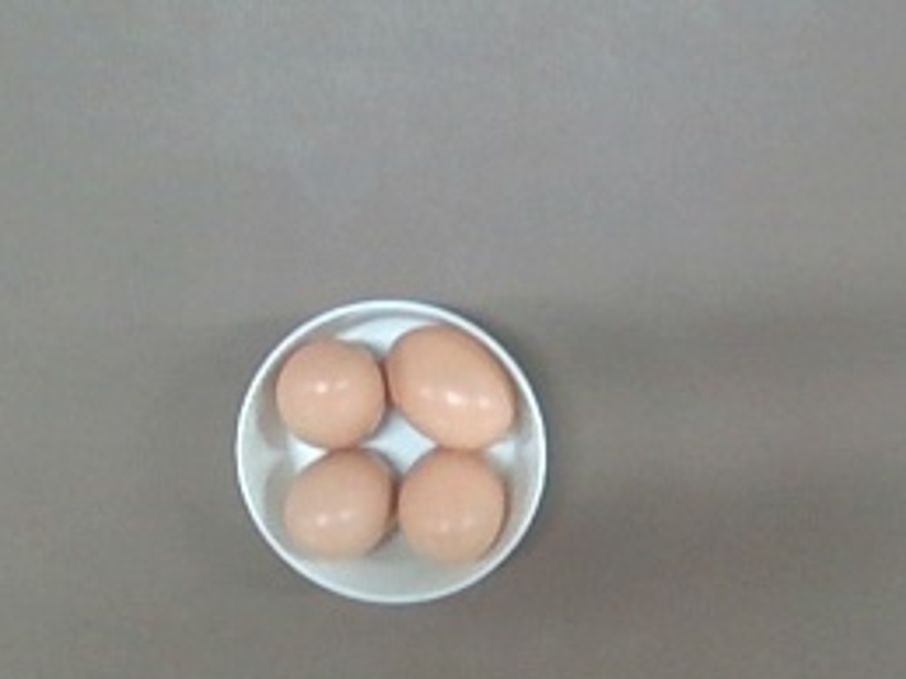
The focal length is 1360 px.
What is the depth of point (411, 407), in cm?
52.7
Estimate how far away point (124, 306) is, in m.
0.562
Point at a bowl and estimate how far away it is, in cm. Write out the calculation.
Location: (397, 572)
Edges: (236, 453), (547, 453)
Apparent size = 547 - 236 = 311 px
Real size ≈ 12.3 cm
Distance = focal length * real size / apparent size = 1360 * 12.3 / 311 = 53.8 cm
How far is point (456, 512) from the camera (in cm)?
52.4
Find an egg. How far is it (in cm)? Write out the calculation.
Location: (453, 386)
Edges: (402, 339), (498, 436)
Apparent size = sqrt((498 - 402)^2 + (436 - 339)^2) = 136 px
Real size ≈ 5.3 cm
Distance = focal length * real size / apparent size = 1360 * 5.3 / 136 = 53.0 cm
